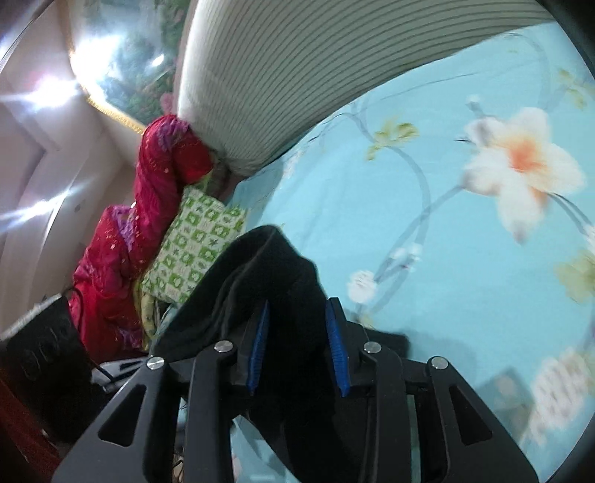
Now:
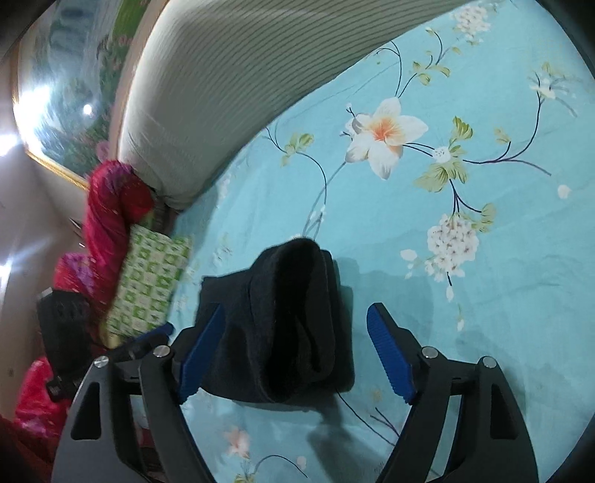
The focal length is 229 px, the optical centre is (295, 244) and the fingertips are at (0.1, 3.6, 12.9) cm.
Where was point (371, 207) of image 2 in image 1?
[487, 282]
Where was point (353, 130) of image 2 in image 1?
[478, 139]
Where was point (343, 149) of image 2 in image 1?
[459, 164]
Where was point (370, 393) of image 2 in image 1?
out of view
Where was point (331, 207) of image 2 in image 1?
[429, 253]
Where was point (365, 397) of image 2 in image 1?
out of view
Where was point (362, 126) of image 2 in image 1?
[493, 138]
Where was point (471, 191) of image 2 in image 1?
out of view
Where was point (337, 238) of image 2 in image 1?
[425, 309]
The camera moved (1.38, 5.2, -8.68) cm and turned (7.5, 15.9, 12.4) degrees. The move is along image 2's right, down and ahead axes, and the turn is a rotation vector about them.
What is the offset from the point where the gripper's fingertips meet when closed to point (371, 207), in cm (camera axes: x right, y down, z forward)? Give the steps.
In image 1: (487, 282)
Lens distortion: significant, but it mostly cancels in the depth
Without the rotation = (487, 282) rotated by (-7.5, -15.9, -12.4) degrees = (406, 274)
Disparity in y = 274 - 207 = 67 px
Pixels from centre = 274 - 244 = 30 px
Depth = (focal length * move down - pixels from centre * move ahead) / disparity = (229 * 5.2 - 30 * (-8.68)) / 67 = (1190.8 - (-260.4)) / 67 = 1451.2 / 67 = 21.7 cm
Right of the camera: about 7.5 cm
Down from the camera: about -3.6 cm
From the fingertips = (right, down, depth) - fingertips = (7.5, -3.6, 21.7) - (0.1, 3.6, 12.9) = (7.4, -7.2, 8.8) cm
Between the fingers? no
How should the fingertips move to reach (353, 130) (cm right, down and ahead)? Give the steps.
In image 1: (478, 139)
Lens distortion: too large to triangulate
Depth: about 25.5 cm
Right of the camera: about 7.3 cm
Down from the camera: about -14.2 cm
From the fingertips = (right, down, depth) - fingertips = (7.3, -14.2, 25.5) - (0.1, 3.6, 12.9) = (7.2, -17.8, 12.6) cm
Between the fingers? no
